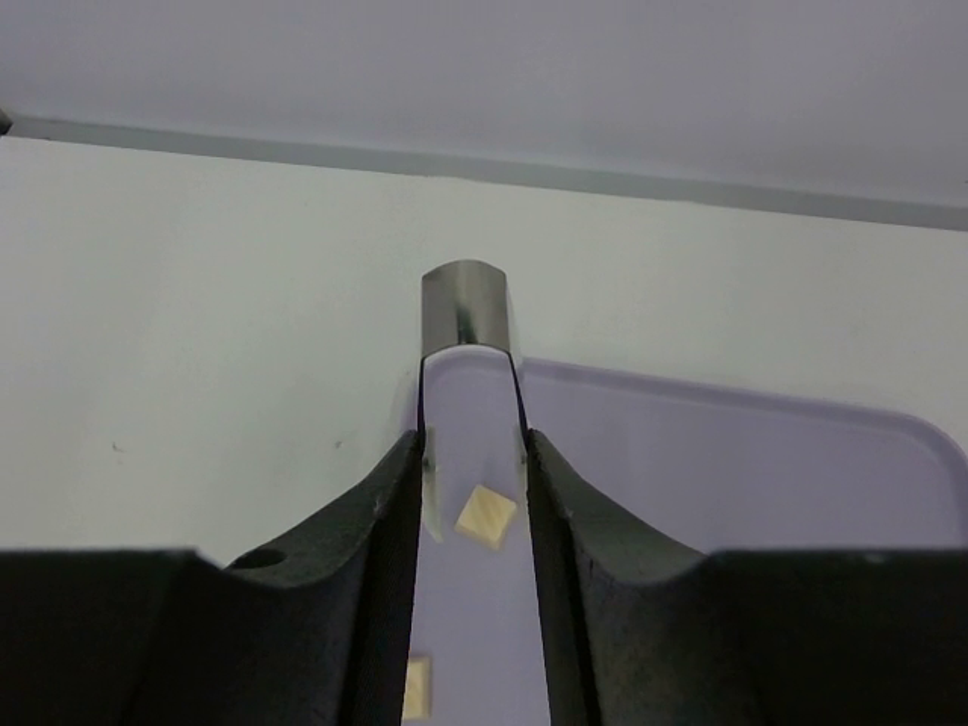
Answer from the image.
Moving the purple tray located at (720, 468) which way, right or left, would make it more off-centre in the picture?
right
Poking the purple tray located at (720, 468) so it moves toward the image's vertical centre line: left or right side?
right
